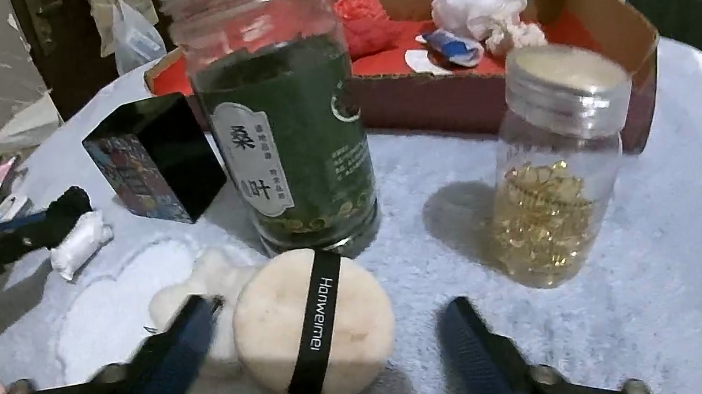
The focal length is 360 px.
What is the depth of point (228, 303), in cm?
12.9
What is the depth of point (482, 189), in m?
0.158
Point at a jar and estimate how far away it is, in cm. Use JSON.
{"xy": [256, 27], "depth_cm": 9.0}
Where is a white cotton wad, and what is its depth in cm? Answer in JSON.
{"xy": [89, 235], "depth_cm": 19.2}
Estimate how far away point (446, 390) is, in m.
0.098
